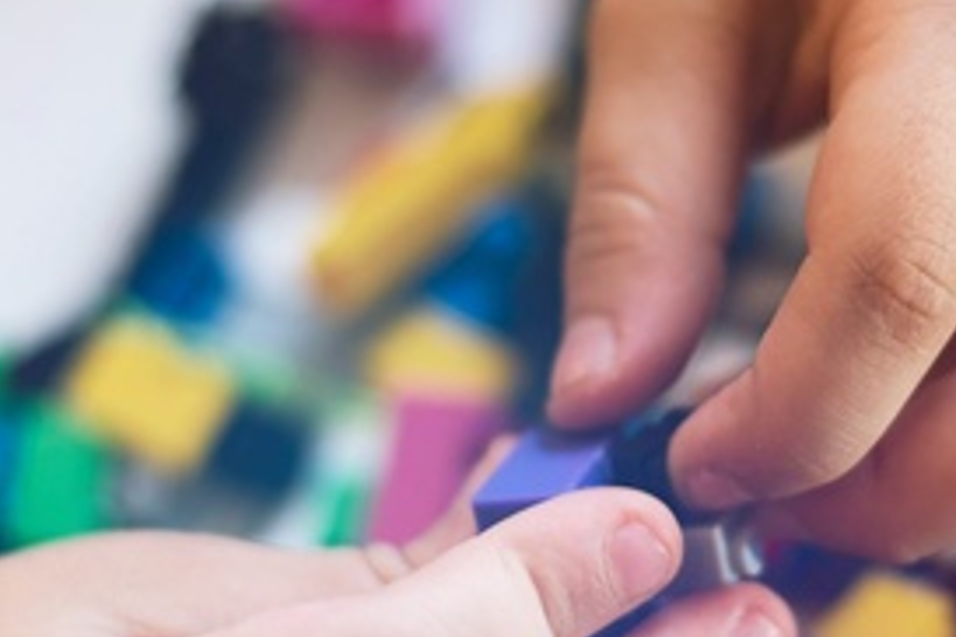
Prompt: Find the distance between the yellow lego brick located at (421,194) and the camera.
Response: 14.2 inches

Prompt: The yellow lego brick located at (421,194) length?
Response: 1.4 inches

